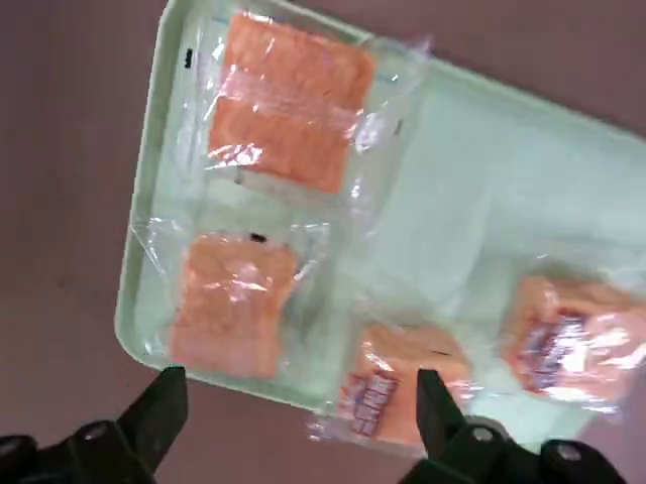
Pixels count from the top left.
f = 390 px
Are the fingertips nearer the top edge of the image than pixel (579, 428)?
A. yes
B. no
A.
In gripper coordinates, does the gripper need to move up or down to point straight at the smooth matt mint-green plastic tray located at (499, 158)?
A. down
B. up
B.
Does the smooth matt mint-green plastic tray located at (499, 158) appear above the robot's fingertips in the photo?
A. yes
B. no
A.
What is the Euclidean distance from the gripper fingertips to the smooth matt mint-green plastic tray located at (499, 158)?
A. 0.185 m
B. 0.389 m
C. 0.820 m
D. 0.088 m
A.
